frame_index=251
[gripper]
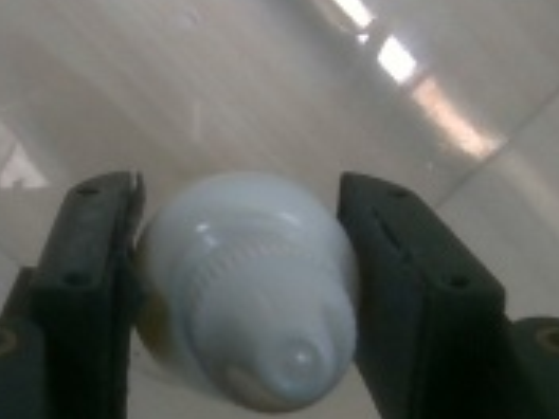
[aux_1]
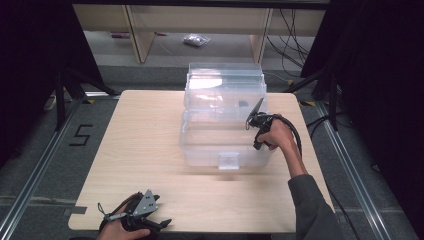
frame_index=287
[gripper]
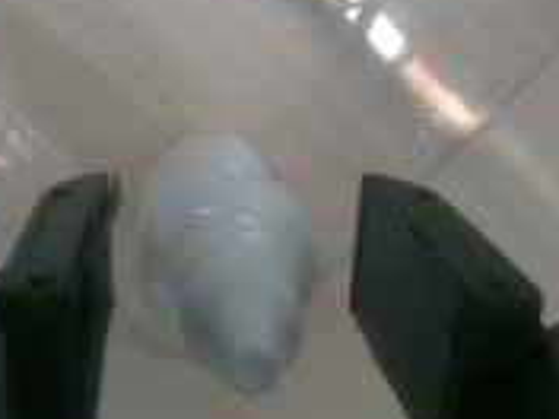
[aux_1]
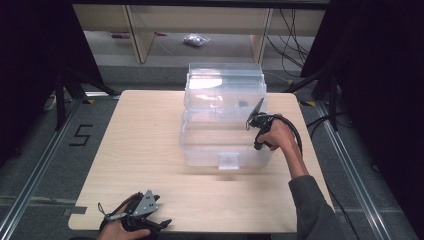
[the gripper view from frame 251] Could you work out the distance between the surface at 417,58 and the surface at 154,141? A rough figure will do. I get 6 centimetres.
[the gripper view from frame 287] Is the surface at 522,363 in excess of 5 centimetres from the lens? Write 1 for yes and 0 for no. 1
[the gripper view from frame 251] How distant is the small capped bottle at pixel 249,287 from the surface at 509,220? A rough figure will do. Approximately 12 centimetres.
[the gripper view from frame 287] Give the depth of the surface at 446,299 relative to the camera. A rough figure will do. 8 centimetres or so.
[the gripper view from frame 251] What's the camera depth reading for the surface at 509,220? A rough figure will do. About 18 centimetres.
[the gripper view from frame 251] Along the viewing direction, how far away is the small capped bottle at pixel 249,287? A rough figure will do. 8 centimetres.
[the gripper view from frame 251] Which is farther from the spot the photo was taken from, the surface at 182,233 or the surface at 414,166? It would be the surface at 414,166.
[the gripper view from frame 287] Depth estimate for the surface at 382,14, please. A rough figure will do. It's roughly 16 centimetres from the lens.
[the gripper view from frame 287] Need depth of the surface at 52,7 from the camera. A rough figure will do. It's 15 centimetres away.
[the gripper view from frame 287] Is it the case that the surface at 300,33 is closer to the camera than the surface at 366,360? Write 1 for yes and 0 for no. 1
